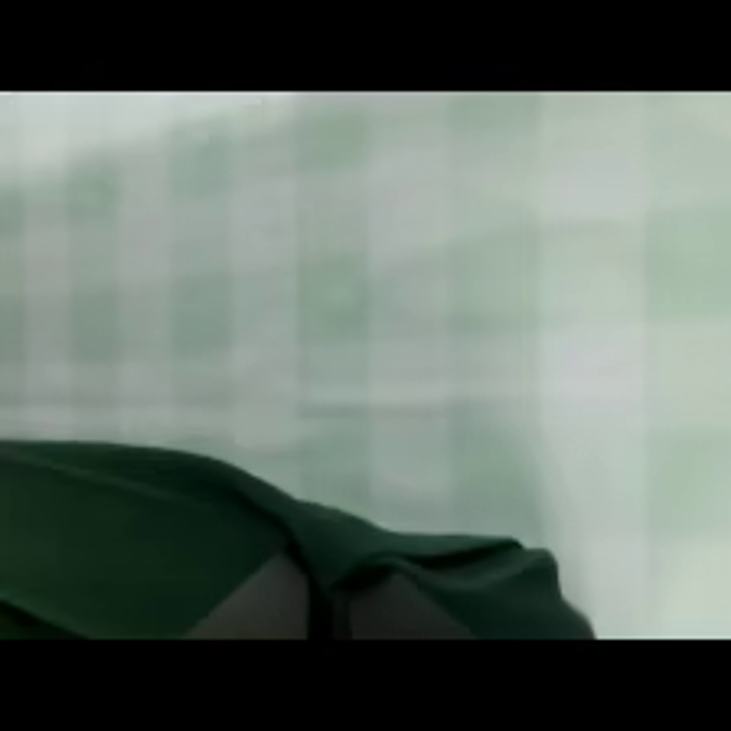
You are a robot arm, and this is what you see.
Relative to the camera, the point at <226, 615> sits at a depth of fourteen centimetres.
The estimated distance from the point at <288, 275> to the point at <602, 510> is eighteen centimetres.
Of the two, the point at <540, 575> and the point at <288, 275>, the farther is the point at <288, 275>.
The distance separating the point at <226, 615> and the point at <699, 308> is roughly twenty-three centimetres.
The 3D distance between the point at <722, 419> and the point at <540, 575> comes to nine centimetres.
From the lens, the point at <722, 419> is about twenty-eight centimetres away.
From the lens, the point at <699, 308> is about twenty-eight centimetres away.
